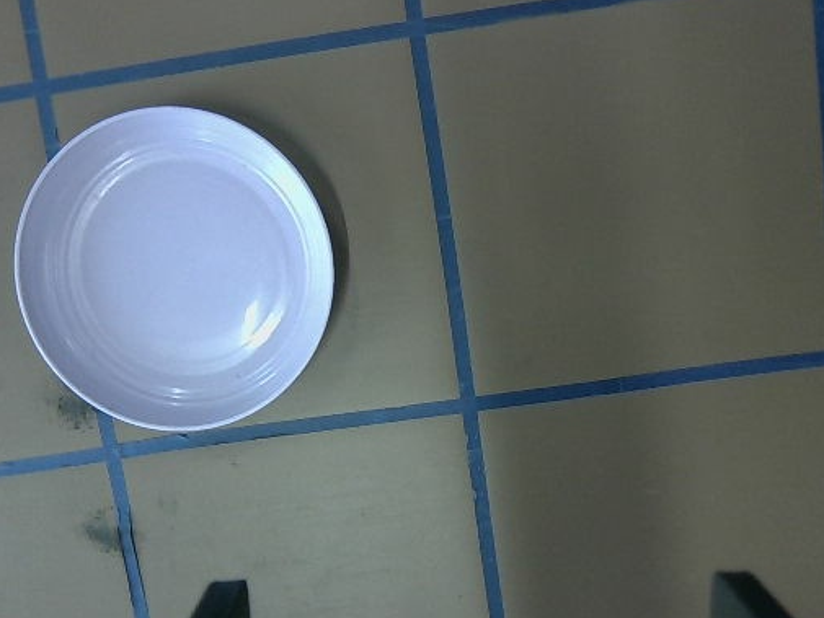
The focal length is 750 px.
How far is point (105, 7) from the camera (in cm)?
47.3
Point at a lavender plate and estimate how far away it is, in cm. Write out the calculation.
Position in the image: (177, 269)
Edge pixels: (57, 152), (289, 384)
Apparent span = sqrt((289 - 57)^2 + (384 - 152)^2) = 328 px
Actual span: about 20.0 cm
Depth = focal length * actual span / apparent span = 750 * 20.0 / 328 = 45.7 cm
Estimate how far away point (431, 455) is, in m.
0.499
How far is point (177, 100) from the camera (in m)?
0.478
